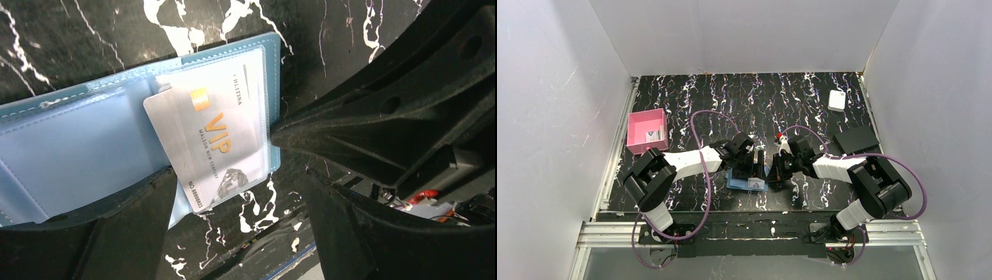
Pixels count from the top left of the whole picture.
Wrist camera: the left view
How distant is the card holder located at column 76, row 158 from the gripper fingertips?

3.3 inches.

